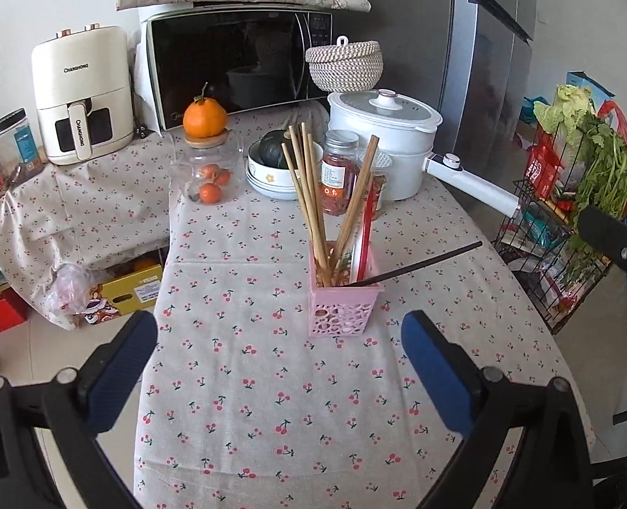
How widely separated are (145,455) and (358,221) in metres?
0.349

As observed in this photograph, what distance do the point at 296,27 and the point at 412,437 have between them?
783mm

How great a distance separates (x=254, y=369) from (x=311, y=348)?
2.94 inches

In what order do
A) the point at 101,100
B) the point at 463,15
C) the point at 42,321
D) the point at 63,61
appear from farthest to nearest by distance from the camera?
the point at 42,321 > the point at 463,15 > the point at 101,100 > the point at 63,61

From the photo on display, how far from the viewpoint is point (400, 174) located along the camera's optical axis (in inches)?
20.38

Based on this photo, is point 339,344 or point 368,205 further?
point 339,344

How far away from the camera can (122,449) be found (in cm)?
43.8

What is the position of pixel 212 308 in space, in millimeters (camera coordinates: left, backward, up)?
(134, -372, -75)

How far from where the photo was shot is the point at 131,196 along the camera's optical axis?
22.12 inches

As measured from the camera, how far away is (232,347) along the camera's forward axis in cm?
33.7

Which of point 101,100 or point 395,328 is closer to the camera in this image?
point 395,328

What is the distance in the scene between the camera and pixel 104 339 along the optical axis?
0.602 metres

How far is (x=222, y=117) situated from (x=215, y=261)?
25.2 cm

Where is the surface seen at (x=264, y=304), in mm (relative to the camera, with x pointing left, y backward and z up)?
(66, -388, -69)

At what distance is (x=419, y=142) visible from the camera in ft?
1.551

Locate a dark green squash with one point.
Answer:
(275,151)

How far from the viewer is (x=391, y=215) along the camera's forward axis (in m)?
0.552

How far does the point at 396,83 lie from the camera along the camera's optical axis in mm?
705
